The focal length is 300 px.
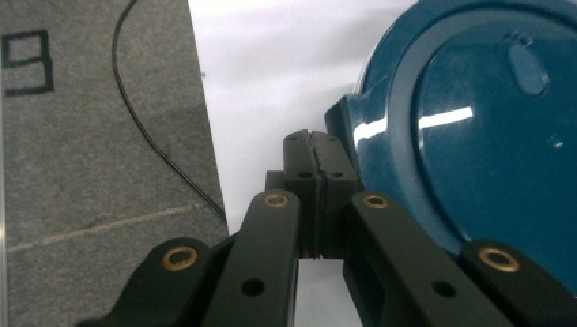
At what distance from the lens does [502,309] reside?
0.052m

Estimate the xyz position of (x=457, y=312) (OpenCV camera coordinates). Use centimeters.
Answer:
(2.7, 2.4, 4.7)

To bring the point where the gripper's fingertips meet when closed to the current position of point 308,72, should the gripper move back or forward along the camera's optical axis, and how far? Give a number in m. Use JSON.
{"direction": "forward", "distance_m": 0.072}

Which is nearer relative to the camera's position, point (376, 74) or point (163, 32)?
point (376, 74)

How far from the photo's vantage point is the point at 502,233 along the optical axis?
0.107 metres

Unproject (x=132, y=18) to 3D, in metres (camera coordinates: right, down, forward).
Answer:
(-0.504, -0.470, 0.947)

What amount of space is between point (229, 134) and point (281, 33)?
7.3 centimetres

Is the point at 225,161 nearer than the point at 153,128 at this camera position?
Yes

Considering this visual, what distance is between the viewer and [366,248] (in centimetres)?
6.8

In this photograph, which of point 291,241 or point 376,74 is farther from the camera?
point 376,74

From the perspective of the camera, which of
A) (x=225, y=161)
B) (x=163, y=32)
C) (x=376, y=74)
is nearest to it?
(x=376, y=74)

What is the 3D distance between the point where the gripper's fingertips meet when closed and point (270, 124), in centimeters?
6.7

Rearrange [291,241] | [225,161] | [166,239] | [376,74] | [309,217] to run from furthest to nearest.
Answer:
[166,239]
[225,161]
[376,74]
[309,217]
[291,241]

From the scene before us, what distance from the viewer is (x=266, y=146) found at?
0.167 meters

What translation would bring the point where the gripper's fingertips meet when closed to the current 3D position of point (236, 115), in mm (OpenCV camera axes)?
(-35, -23, 63)

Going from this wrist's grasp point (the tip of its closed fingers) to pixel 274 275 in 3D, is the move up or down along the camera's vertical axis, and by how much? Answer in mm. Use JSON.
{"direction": "down", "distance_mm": 25}

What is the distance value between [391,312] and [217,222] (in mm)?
812

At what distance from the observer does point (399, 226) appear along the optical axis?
0.068 metres

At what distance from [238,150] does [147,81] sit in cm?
87.4

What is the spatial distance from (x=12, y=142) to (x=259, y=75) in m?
0.983

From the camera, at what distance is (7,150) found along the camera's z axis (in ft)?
2.650

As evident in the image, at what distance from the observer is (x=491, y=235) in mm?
106

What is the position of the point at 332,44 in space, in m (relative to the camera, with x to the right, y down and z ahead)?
(0.028, -0.076, 0.188)

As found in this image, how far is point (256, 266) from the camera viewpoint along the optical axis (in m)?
0.057

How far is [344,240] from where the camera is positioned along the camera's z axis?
8.4cm

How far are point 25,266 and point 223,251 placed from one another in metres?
0.973

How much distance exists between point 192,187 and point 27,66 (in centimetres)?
61.3
